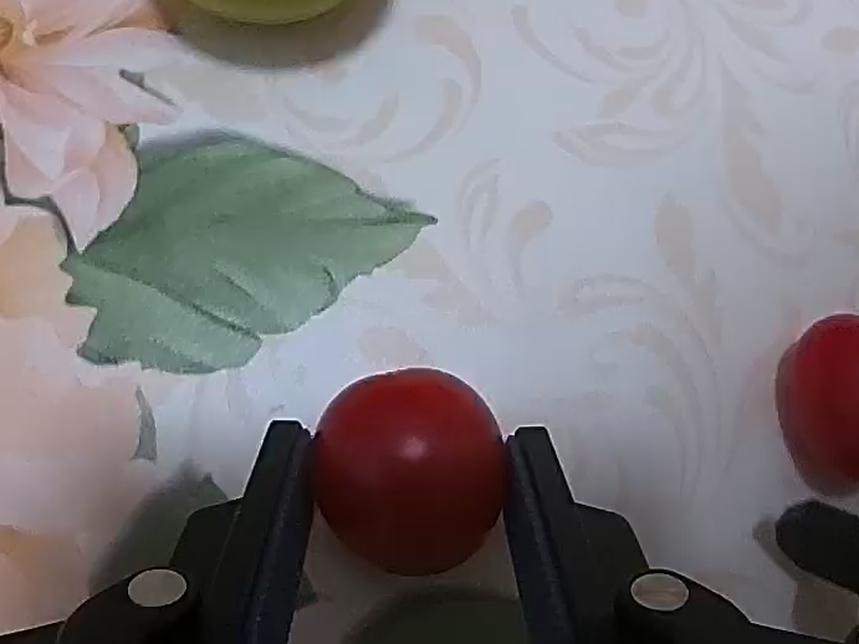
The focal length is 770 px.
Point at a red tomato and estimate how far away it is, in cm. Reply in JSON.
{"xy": [404, 453], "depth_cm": 10.6}
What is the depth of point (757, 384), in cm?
14.6
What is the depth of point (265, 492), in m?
0.10
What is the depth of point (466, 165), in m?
0.16
